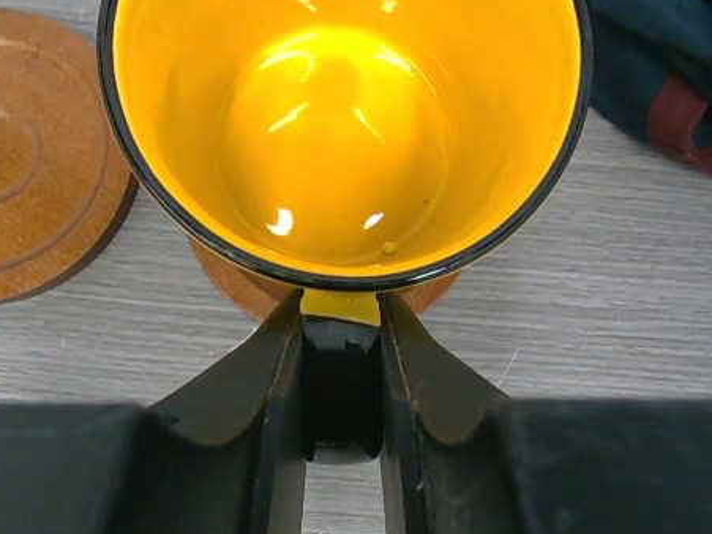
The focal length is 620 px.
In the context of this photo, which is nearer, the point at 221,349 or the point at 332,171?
the point at 332,171

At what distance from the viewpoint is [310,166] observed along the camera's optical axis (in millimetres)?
150

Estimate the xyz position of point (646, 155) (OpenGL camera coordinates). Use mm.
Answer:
(115, 44, -242)

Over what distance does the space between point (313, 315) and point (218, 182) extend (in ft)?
0.158

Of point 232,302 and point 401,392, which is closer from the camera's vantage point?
point 401,392

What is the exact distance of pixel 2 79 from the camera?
222mm

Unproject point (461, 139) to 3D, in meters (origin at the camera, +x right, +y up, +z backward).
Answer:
(0.025, 0.030, -0.145)

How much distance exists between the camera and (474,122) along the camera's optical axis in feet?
0.461

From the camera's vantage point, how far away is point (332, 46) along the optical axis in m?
0.150

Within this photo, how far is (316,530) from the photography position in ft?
0.708

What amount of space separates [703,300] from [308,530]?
167 millimetres

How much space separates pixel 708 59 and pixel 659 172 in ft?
0.163

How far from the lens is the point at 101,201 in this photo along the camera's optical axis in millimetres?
218

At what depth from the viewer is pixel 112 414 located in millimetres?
35

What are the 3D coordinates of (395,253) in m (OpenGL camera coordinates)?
(0.009, 0.003, -0.144)

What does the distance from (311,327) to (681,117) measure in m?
0.171

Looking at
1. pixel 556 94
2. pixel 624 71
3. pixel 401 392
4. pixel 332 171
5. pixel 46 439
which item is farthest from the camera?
pixel 624 71

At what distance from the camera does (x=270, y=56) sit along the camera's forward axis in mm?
148

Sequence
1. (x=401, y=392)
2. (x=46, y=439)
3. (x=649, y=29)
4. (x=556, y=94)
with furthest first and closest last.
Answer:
(x=649, y=29)
(x=556, y=94)
(x=401, y=392)
(x=46, y=439)

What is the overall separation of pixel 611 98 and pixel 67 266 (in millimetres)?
209

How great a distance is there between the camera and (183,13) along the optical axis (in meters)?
0.124

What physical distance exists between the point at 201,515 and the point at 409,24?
0.408 ft

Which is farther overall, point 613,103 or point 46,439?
point 613,103
